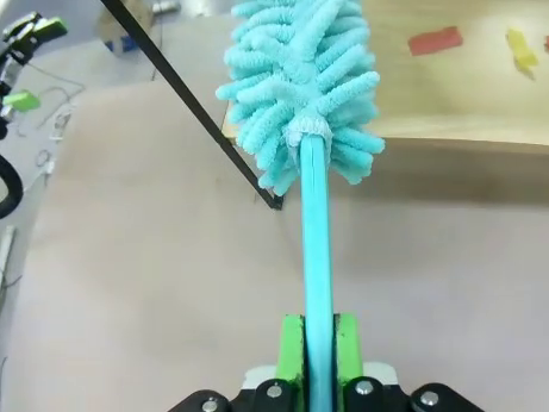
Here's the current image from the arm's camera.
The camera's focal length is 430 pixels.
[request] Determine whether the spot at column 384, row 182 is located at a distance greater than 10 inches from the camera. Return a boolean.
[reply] true
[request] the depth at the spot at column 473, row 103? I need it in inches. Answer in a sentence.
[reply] The z-distance from the camera to the spot at column 473, row 103 is 11.7 inches.
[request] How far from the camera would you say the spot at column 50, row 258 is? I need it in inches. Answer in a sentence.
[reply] The distance from the camera to the spot at column 50, row 258 comes out to 25.3 inches.
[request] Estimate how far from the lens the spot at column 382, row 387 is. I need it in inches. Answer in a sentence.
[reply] From where the picture was taken, the spot at column 382, row 387 is about 3.9 inches away.
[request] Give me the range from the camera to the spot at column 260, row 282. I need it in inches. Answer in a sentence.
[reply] The depth of the spot at column 260, row 282 is 19.1 inches.
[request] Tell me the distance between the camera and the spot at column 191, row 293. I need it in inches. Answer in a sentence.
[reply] The depth of the spot at column 191, row 293 is 20.3 inches.
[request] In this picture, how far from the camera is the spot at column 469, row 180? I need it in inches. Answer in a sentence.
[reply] The z-distance from the camera to the spot at column 469, row 180 is 17.1 inches.
